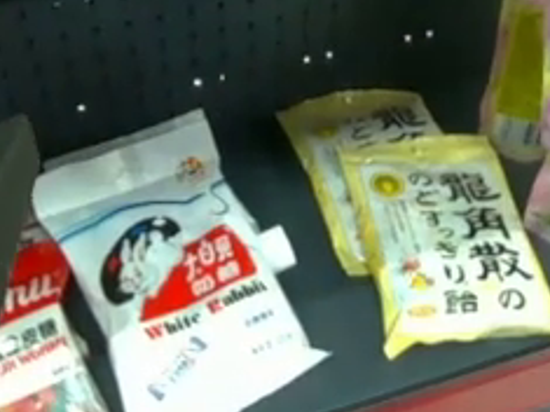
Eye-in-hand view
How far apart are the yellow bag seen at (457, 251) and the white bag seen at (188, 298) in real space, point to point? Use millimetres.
approx 193 millimetres
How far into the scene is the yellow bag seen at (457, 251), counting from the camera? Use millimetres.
Maybe 550 millimetres.
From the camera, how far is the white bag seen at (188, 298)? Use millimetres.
I'd estimate 507 millimetres.
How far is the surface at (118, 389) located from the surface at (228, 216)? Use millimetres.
~137 millimetres
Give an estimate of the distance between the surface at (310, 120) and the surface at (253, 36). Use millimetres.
About 88 millimetres.
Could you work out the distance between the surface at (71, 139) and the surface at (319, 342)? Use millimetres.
~259 millimetres
